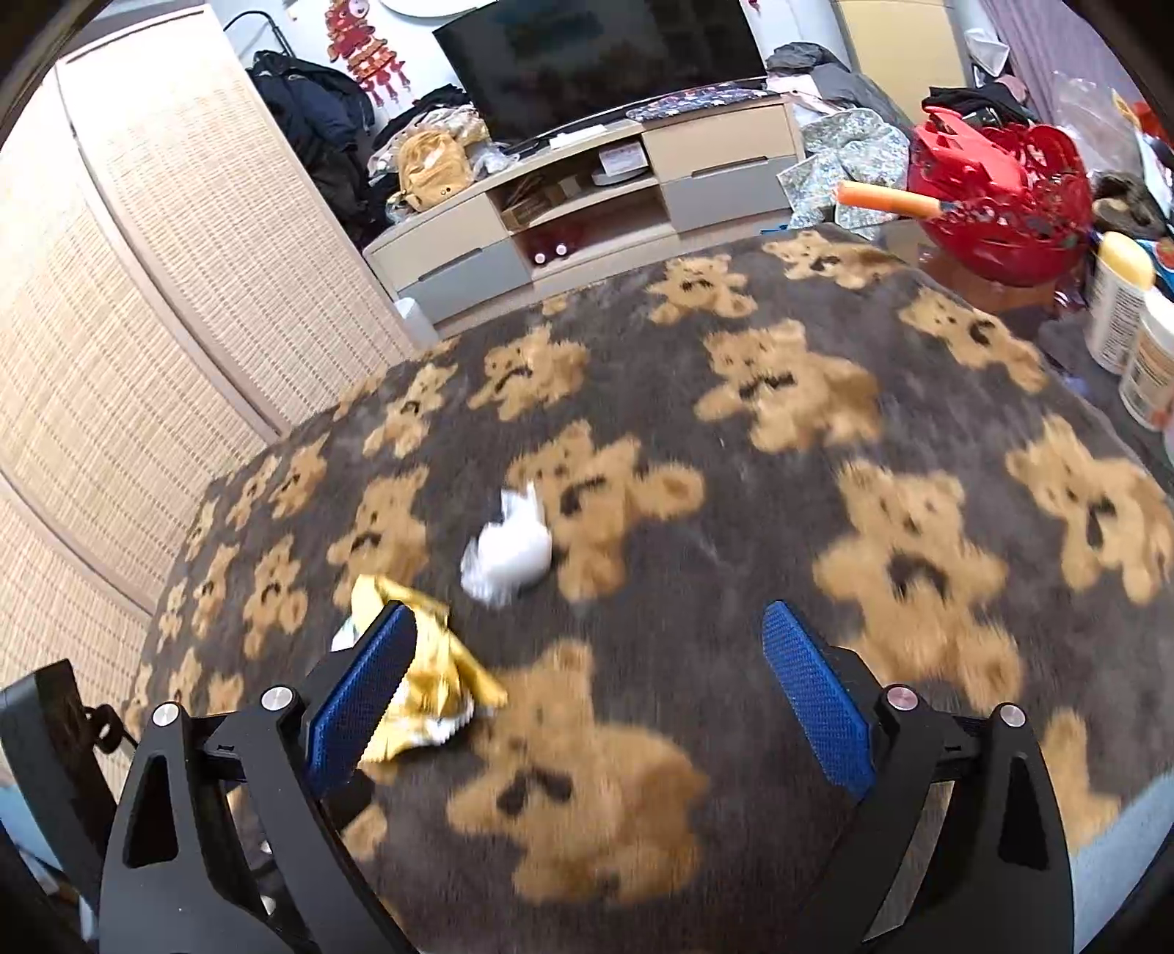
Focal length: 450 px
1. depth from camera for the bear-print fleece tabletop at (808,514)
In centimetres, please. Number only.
19.8
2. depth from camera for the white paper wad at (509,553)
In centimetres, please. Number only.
22.3
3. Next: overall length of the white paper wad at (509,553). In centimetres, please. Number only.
6.4
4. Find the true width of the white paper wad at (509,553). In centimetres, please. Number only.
4.1
